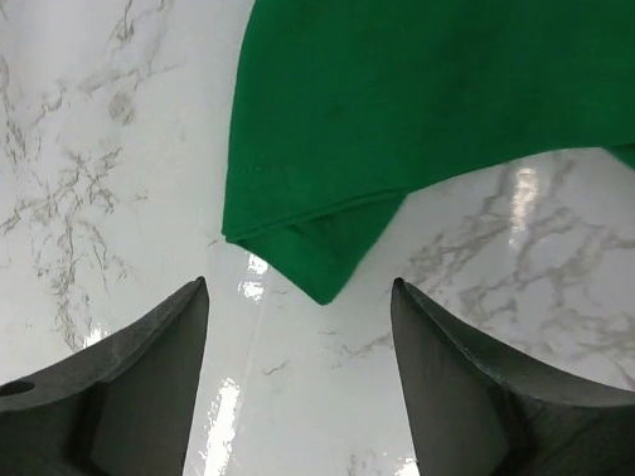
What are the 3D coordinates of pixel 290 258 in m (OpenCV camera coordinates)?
(-0.011, 0.008, 0.191)

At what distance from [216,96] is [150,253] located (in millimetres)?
76

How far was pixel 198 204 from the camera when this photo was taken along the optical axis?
0.668 feet

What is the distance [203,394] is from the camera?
228 mm

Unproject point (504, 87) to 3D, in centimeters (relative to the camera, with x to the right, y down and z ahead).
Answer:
(5.9, -4.8, 15.5)

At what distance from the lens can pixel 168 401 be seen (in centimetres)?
10.4

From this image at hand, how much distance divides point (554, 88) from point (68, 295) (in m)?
0.223

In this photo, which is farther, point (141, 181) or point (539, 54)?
point (141, 181)

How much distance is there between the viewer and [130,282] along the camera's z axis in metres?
0.223

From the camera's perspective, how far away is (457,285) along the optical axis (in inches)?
7.23

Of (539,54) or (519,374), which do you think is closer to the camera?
(519,374)

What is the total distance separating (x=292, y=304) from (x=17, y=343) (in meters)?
0.157

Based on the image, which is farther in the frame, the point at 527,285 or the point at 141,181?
the point at 141,181

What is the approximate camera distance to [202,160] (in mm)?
198

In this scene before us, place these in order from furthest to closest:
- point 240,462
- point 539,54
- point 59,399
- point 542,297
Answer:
point 240,462 → point 542,297 → point 539,54 → point 59,399

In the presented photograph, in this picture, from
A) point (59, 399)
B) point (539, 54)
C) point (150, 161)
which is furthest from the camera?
point (150, 161)

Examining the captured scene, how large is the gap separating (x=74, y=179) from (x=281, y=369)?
0.410 ft

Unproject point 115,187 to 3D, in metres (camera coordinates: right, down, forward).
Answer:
(-0.089, -0.022, 0.212)

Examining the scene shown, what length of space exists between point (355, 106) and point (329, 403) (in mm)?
124

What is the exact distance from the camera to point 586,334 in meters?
0.176

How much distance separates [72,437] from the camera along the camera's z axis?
0.205 ft

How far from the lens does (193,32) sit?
18.5cm

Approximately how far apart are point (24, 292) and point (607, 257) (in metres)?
0.257
